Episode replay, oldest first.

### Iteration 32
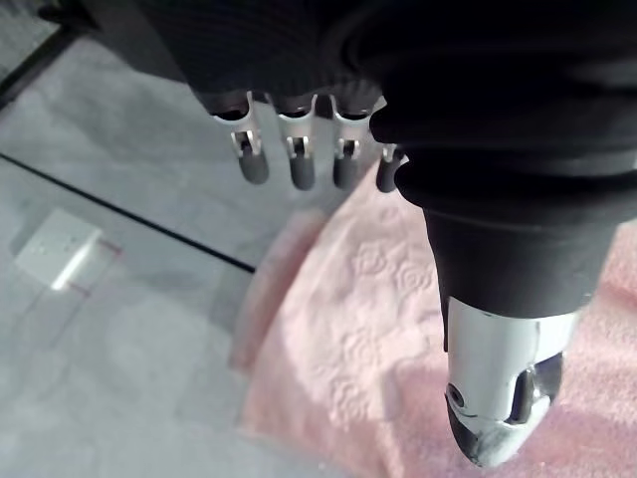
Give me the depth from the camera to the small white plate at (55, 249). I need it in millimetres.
375 mm.

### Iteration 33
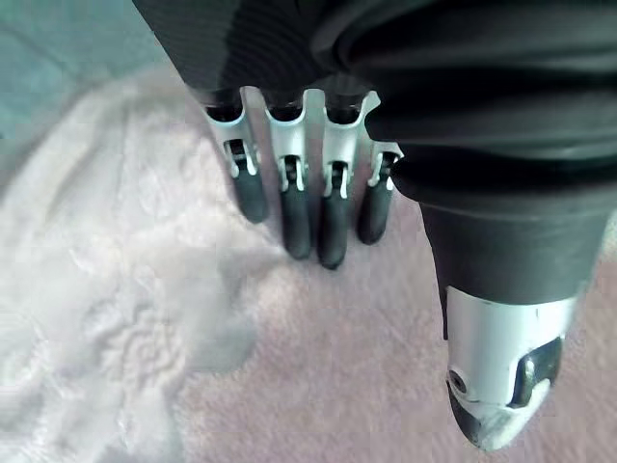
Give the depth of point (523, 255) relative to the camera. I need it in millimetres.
52 mm.

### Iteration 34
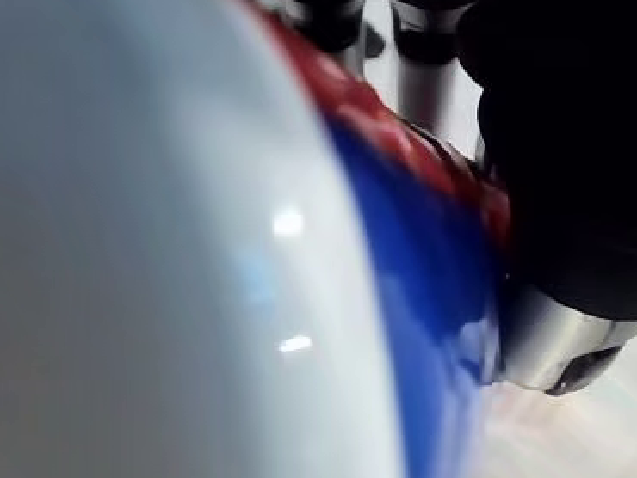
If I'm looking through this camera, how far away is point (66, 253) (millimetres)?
62 mm.
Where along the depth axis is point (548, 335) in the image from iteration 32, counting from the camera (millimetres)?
66 mm.
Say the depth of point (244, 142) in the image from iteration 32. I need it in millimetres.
141 mm.
